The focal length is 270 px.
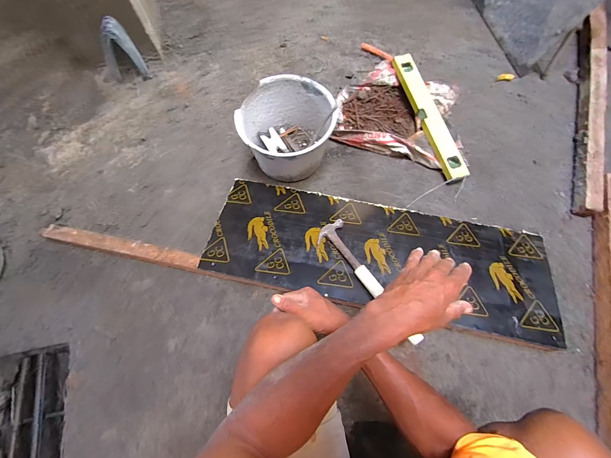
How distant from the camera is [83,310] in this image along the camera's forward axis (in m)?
0.766

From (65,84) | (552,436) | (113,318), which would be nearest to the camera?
(552,436)

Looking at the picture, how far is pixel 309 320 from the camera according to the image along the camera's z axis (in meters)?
0.445

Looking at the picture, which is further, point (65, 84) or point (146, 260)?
point (65, 84)

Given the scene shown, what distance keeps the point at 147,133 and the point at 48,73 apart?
21.34 inches

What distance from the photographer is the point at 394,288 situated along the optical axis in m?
0.363

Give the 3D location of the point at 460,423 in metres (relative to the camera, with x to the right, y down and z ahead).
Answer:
(0.210, 0.265, 0.368)

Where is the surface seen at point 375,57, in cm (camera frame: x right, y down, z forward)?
(27.4, -66.6, 105.8)

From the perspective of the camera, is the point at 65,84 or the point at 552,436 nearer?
the point at 552,436

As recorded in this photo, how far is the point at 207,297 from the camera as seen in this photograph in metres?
0.765

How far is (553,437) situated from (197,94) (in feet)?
4.136

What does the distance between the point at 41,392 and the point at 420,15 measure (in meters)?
1.867

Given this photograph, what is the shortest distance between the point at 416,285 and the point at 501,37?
1250 millimetres

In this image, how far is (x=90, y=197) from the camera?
892 mm

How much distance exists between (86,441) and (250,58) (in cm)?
128.8

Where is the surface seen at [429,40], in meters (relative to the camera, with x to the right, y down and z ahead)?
(0.502, -0.765, 1.103)

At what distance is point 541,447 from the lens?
0.360 m

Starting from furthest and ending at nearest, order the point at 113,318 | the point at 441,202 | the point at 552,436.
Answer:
the point at 441,202 → the point at 113,318 → the point at 552,436

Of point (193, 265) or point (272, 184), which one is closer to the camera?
point (193, 265)

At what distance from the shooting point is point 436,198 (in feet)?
2.816

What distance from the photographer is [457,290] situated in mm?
356

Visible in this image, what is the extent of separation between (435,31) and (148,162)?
1232 millimetres

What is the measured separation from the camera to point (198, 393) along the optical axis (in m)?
0.684
